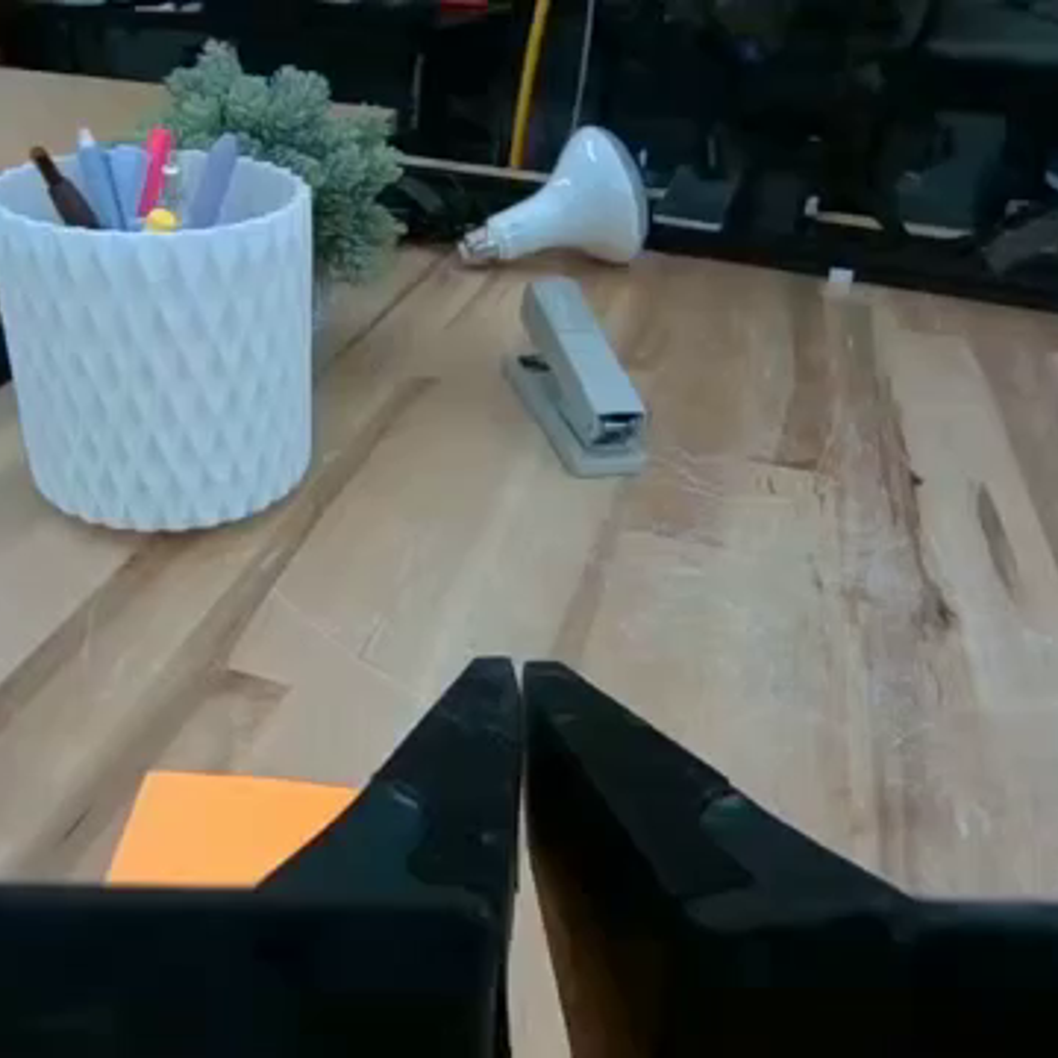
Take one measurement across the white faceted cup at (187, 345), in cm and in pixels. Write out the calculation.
Physical size ≈ 10.9 cm
Opposite edges: (11, 350), (310, 342)
Size in the image = √((310 − 11)² + (350 − 342)²) = 299 px
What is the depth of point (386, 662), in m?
0.324
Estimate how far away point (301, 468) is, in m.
0.402
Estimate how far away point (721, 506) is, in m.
0.414
